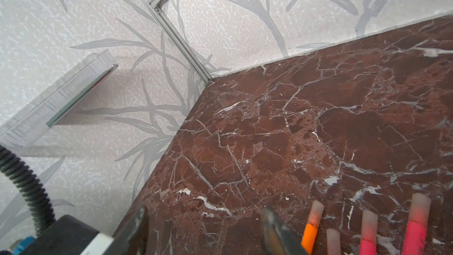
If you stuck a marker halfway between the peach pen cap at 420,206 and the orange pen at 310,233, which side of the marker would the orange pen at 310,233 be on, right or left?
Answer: left
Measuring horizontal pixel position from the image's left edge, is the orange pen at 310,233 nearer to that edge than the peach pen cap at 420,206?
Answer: yes
